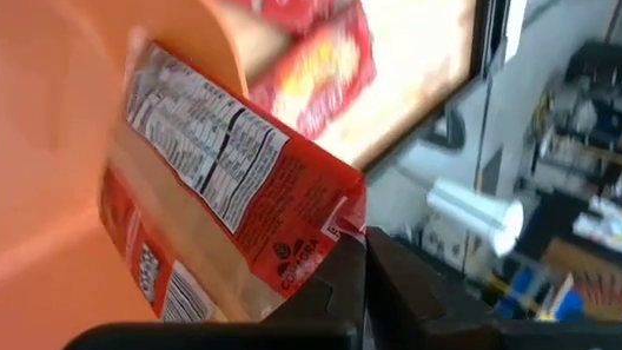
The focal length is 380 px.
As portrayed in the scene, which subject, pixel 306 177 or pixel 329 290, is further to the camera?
pixel 306 177

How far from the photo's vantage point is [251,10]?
27.6 cm

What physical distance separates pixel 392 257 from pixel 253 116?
8.0 centimetres

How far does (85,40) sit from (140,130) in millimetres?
73

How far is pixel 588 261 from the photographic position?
159.08 inches

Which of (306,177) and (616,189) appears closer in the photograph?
(306,177)

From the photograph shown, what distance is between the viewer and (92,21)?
20.8 centimetres

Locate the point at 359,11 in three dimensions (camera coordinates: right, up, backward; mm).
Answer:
(45, 149, -345)

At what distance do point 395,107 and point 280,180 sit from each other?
39.1 cm

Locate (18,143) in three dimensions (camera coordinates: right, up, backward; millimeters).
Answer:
(-158, 17, -213)

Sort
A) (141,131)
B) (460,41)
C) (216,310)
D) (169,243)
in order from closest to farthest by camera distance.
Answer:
(216,310), (169,243), (141,131), (460,41)

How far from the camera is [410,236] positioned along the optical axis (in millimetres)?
2849

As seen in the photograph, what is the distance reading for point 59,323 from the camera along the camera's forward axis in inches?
8.88

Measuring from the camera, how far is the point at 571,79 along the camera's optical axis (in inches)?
153.95

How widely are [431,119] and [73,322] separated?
471mm

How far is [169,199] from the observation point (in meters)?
0.165

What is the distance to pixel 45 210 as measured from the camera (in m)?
0.236
